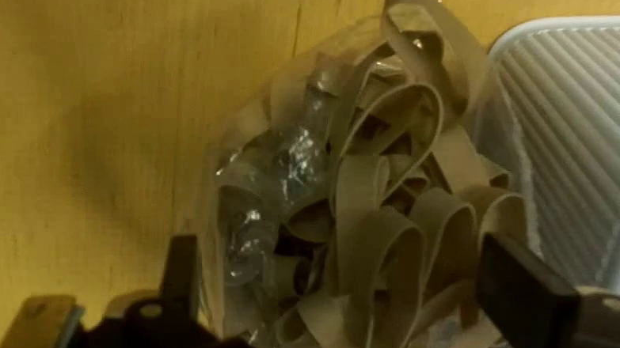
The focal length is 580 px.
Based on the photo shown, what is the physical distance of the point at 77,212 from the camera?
0.395 m

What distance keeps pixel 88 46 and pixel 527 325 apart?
0.951 feet

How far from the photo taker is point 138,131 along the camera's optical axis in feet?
1.178

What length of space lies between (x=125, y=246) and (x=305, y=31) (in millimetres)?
203

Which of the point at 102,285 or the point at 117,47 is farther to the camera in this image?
the point at 102,285

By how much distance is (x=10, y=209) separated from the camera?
400 millimetres

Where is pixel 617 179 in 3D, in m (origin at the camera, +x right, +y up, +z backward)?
(0.094, -0.002, -0.193)

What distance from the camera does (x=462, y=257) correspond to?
0.193 meters

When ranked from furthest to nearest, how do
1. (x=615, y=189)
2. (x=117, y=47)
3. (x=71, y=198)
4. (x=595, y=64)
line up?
(x=71, y=198)
(x=117, y=47)
(x=595, y=64)
(x=615, y=189)

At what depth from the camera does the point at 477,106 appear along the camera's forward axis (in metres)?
0.198

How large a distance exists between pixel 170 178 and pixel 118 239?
0.233 ft

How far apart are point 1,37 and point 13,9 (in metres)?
0.020

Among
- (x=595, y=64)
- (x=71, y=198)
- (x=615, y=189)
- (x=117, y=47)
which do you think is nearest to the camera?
(x=615, y=189)

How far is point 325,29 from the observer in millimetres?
318

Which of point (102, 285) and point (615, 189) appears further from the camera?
point (102, 285)

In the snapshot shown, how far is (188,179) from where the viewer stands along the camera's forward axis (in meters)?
0.372

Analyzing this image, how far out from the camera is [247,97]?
1.114 ft

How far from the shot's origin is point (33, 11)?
1.072ft

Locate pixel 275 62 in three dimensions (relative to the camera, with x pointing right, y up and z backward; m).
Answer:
(-0.020, 0.063, -0.328)

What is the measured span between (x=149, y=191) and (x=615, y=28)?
0.276 m

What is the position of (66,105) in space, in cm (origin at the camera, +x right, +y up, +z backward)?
(-15.3, 4.4, -35.4)

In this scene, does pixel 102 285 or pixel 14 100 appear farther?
pixel 102 285

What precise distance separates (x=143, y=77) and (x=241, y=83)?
60 millimetres
